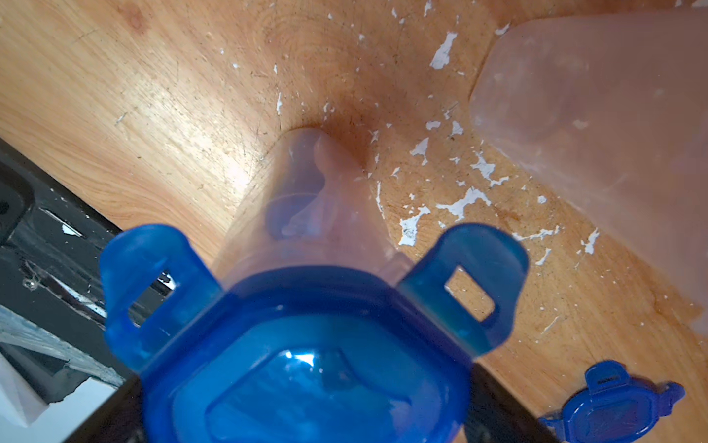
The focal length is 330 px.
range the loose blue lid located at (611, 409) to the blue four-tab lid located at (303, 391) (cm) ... 38.5
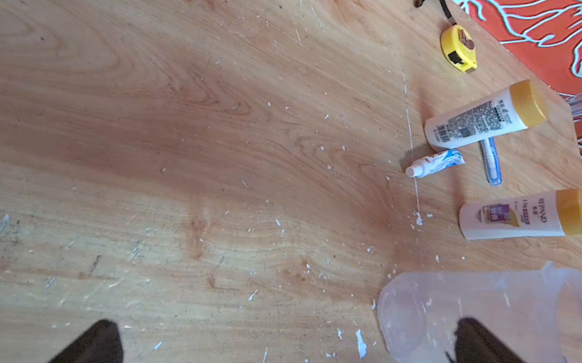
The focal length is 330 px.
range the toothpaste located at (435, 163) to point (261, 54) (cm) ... 22.5
